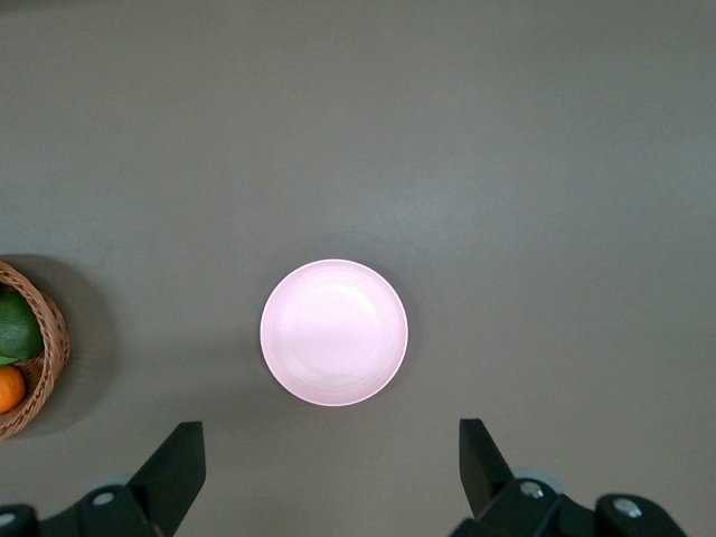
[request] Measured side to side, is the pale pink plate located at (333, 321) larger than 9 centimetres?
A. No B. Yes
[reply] B. Yes
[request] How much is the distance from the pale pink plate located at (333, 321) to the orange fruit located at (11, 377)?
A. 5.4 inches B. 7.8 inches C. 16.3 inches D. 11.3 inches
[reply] C. 16.3 inches
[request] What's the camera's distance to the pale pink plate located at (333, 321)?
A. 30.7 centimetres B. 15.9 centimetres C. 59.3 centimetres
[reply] C. 59.3 centimetres
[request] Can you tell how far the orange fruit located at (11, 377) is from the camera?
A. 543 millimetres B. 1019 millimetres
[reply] A. 543 millimetres
